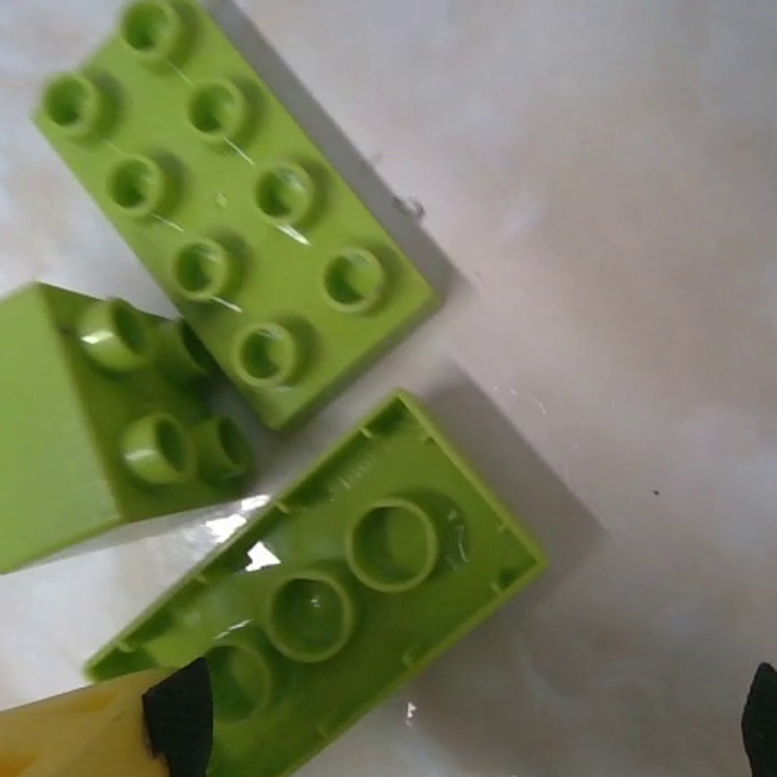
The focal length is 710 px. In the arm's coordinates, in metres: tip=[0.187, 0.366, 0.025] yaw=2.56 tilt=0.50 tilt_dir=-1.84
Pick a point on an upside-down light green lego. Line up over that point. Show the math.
Upside-down light green lego: pixel (317, 609)
Going straight down, the gripper lands at: (491, 667)
Gap right in the picture ≈ -0.025 m
Gap up in the picture ≈ 0.010 m
Picture right, in the arm's axes = (cos(yaw), sin(yaw)) = (cos(2.56), sin(2.56)) = (-0.836, 0.549)
Picture up, in the arm's axes = (-sin(yaw), cos(yaw)) = (-0.549, -0.836)
Move = gap right × picture right + gap up × picture up = -0.025 × (-0.836, 0.549) + 0.010 × (-0.549, -0.836) = (0.015, -0.022) m
Goal = tip + move = (0.187, 0.366) + (0.015, -0.022) = (0.202, 0.344) m
Length of the move = √(0.015² + (-0.022)²) = 0.027 m
Lined up before the move (within 0.02 m)? 0.027 ≥ 0.02, so no
